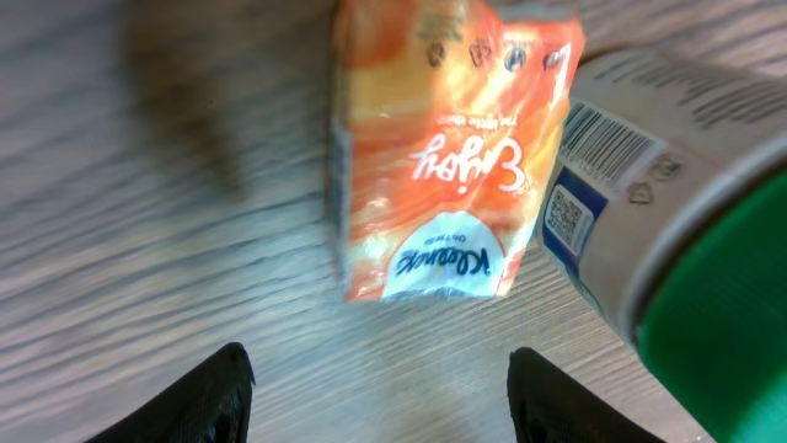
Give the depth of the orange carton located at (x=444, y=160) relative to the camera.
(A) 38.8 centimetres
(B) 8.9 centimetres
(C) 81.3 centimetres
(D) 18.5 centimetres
(B)

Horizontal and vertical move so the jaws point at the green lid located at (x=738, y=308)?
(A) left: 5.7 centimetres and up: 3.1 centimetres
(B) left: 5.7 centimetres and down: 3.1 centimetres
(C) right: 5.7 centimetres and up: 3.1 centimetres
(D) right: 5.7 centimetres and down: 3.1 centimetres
(C)

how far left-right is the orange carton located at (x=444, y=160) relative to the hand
Right: 1.2 centimetres.

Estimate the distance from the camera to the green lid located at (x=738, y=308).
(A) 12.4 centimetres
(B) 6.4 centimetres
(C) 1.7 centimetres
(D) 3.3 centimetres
(B)

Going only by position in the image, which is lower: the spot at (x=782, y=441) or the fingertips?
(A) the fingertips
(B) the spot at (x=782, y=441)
(B)

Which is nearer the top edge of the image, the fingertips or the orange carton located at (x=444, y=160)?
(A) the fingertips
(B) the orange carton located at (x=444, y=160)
(B)

